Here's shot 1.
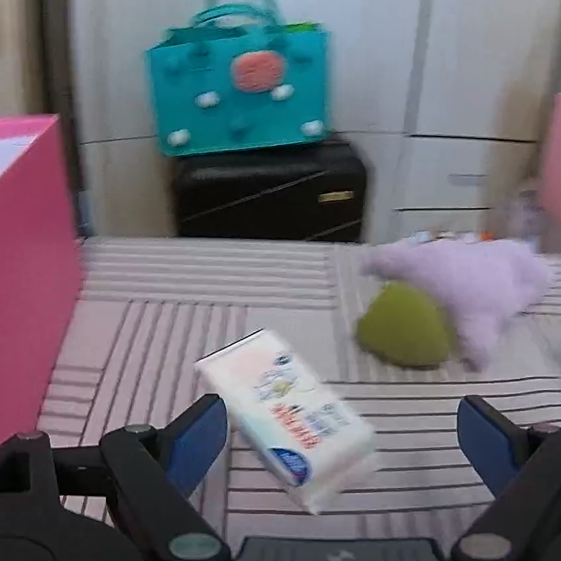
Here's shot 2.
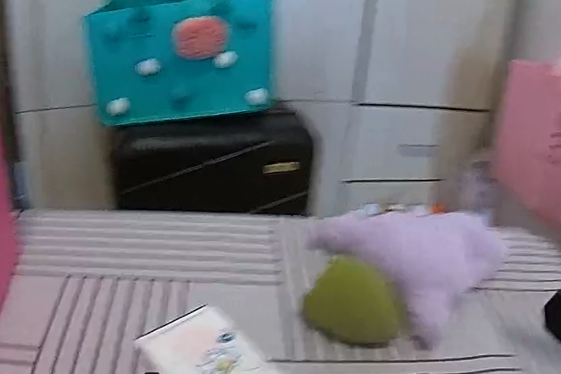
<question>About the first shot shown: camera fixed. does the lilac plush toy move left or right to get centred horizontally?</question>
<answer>left</answer>
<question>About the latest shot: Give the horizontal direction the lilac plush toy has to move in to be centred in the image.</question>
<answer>left</answer>
